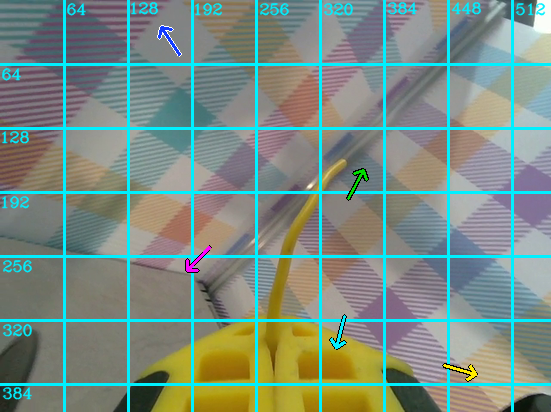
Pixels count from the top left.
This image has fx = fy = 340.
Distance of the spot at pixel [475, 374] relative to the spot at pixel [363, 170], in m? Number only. 0.461
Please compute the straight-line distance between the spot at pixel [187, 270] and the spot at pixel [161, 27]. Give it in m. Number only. 0.545
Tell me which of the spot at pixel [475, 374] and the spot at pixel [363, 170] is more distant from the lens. spot at pixel [363, 170]
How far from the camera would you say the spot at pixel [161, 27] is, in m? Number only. 0.447
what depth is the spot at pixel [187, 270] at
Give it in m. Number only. 0.821
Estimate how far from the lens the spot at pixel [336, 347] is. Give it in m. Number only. 0.071
